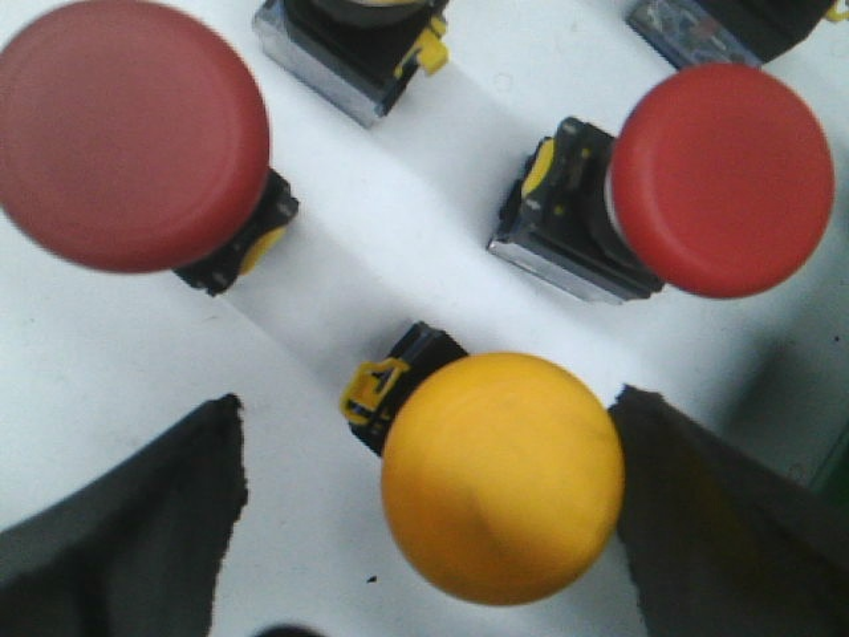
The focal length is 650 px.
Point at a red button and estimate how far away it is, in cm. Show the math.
Location: (723, 171)
Edges: (722, 65), (722, 296)
Span in pixels = 296 - 65 = 231 px
True span ≈ 3.7 cm
Distance from the camera = focal length * true span / span in pixels = 650 * 3.7 / 231 = 10.4 cm
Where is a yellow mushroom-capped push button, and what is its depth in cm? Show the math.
Location: (506, 467)
Edges: (502, 353), (502, 604)
Span in pixels = 604 - 353 = 251 px
True span ≈ 3.8 cm
Distance from the camera = focal length * true span / span in pixels = 650 * 3.8 / 251 = 9.8 cm
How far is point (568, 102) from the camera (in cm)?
17.9
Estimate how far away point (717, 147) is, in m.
0.104
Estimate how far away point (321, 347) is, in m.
0.166
